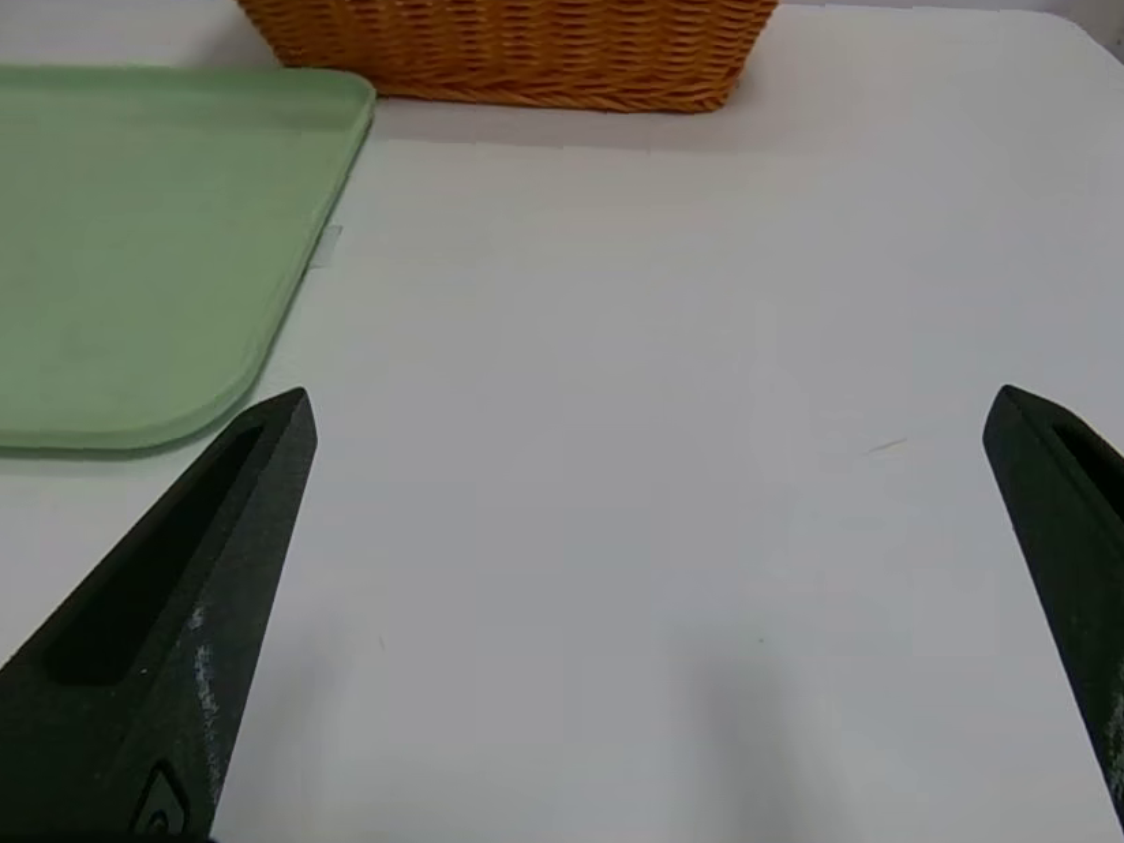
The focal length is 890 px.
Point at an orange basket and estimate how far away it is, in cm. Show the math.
Position in the image: (609, 34)
Edges: (262, 34), (757, 34)
Span in pixels = 757 - 262 = 495 px
Physical span: about 23.6 cm
Depth = focal length * physical span / span in pixels = 890 * 23.6 / 495 = 42.4 cm
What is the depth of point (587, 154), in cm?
40.2
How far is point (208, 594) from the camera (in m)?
0.087
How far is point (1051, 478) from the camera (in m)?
0.108
